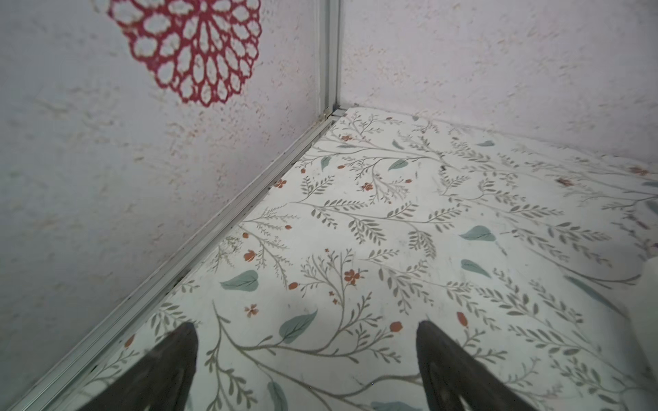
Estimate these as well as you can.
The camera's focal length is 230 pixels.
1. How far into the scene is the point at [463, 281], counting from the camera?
roughly 0.190 metres
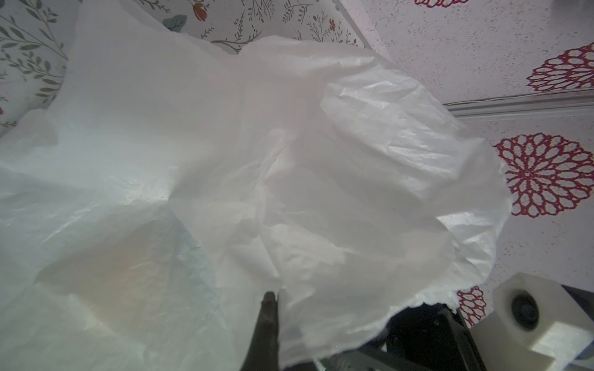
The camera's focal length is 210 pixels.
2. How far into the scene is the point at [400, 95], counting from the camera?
roughly 0.139 metres
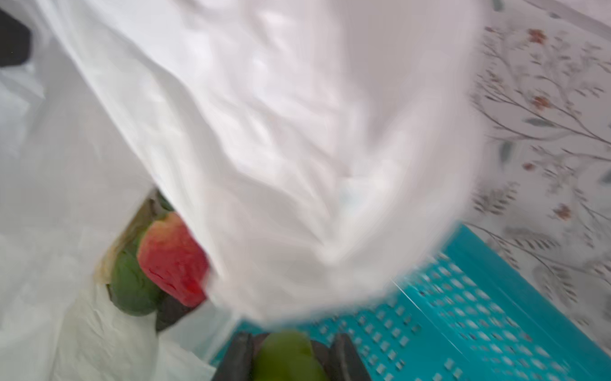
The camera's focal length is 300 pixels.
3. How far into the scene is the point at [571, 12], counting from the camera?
roughly 0.346 metres
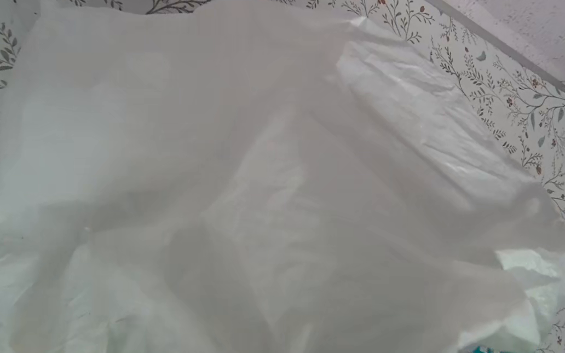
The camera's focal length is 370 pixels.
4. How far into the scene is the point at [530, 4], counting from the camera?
roughly 0.556 metres
